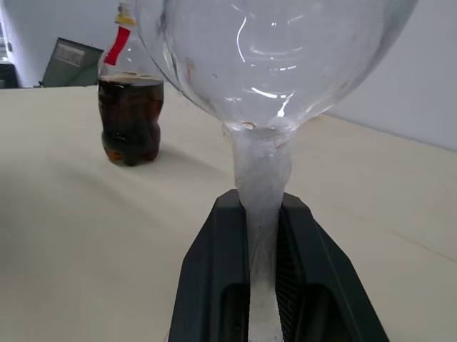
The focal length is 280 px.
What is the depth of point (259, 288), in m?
0.08
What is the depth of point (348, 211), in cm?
29.4
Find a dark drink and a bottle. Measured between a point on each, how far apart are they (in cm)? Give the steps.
Dark drink: pixel (131, 102), depth ~ 28.8 cm
Bottle: pixel (131, 87), depth ~ 28.1 cm
Gap in the image plane ~ 1.4 cm
Depth gap = 28.8 - 28.1 = 0.7 cm
Straight-line distance = sqrt(gap in the image plane**2 + depth gap**2) = sqrt(1.4**2 + 0.7**2) = 1.6 cm
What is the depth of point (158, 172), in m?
0.33
